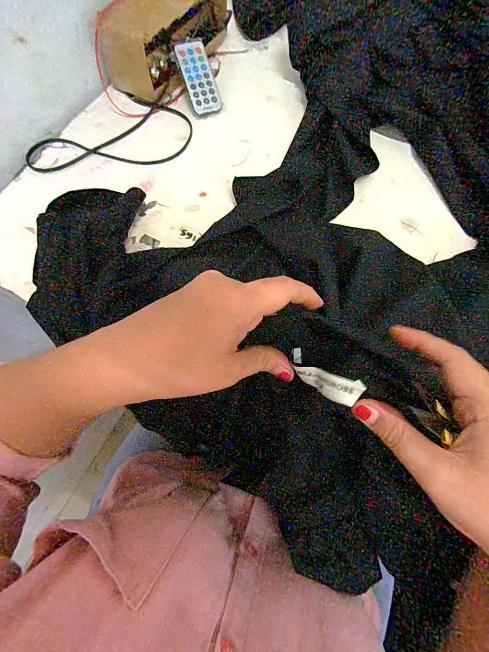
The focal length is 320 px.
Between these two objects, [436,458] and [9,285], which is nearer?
[436,458]

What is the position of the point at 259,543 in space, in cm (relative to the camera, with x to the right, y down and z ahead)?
(1.3, 19.3, 28.1)

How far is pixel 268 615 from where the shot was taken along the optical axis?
0.215m

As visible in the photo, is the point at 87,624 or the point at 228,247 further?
the point at 228,247

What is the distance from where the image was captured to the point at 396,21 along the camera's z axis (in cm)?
40.3

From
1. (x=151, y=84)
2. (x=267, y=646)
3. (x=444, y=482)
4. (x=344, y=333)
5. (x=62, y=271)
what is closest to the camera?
(x=444, y=482)

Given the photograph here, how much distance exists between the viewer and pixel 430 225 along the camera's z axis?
359 mm

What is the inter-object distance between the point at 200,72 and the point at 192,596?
54.1 cm

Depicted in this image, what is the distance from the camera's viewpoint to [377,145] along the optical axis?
1.294 feet

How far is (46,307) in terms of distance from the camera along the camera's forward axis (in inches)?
12.65

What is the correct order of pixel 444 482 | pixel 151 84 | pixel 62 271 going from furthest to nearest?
pixel 151 84 → pixel 62 271 → pixel 444 482

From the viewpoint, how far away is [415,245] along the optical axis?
35.4 centimetres

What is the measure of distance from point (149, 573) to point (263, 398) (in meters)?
0.183

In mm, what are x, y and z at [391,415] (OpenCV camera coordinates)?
(88, 54, 189)

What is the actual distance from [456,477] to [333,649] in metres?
0.139

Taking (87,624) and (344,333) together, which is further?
(344,333)

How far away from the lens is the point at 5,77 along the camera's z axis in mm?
335

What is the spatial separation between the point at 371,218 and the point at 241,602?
0.379m

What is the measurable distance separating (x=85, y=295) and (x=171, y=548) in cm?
24.1

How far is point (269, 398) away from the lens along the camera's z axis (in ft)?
1.129

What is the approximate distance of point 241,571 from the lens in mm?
244

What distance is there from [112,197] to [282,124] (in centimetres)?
24.7

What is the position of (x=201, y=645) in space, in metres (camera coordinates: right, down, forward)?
(-0.025, 0.184, 0.183)
